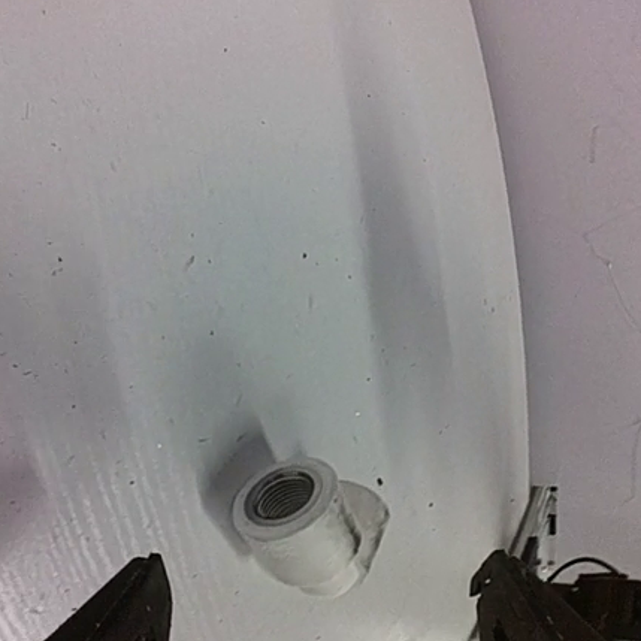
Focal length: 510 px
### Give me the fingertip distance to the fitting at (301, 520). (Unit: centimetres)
Approx. 5.7 centimetres.

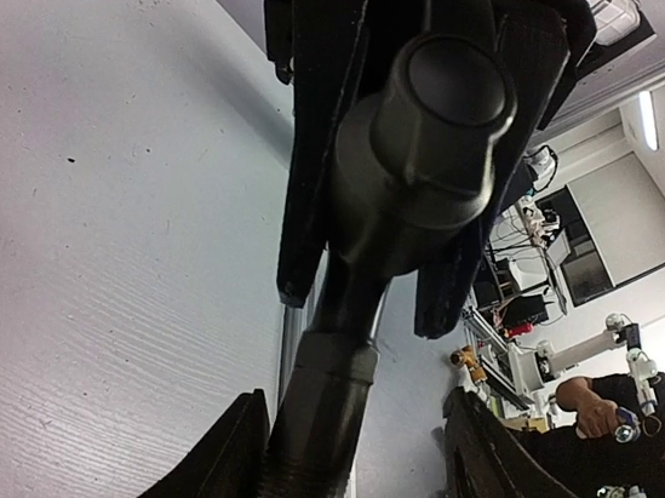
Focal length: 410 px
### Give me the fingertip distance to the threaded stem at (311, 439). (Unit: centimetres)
Approx. 1.8 centimetres.

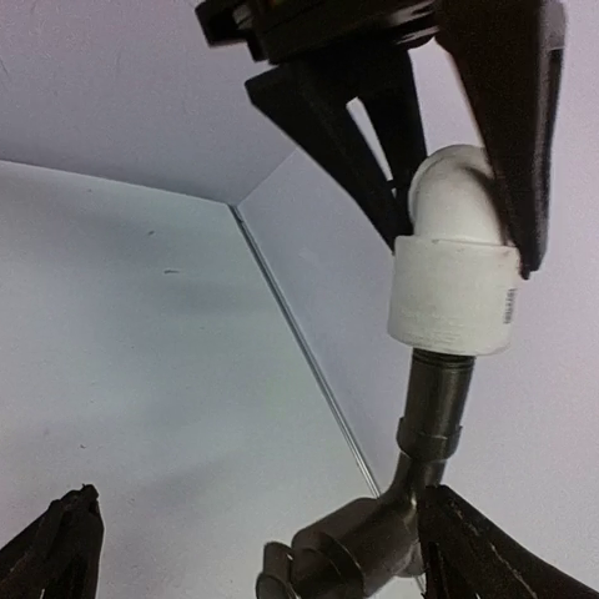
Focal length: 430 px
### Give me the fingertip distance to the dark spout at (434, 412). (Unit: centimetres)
Approx. 5.4 centimetres.

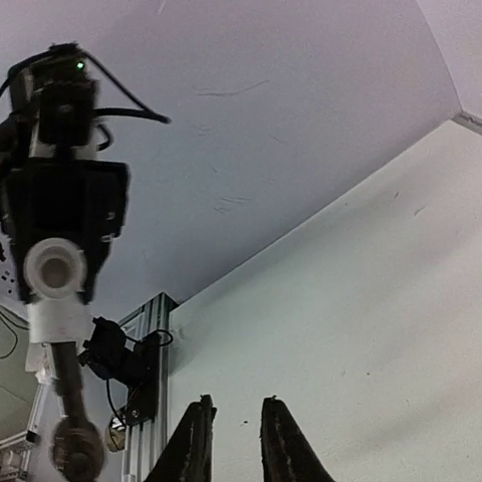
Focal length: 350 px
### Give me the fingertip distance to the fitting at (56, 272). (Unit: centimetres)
Approx. 13.9 centimetres.

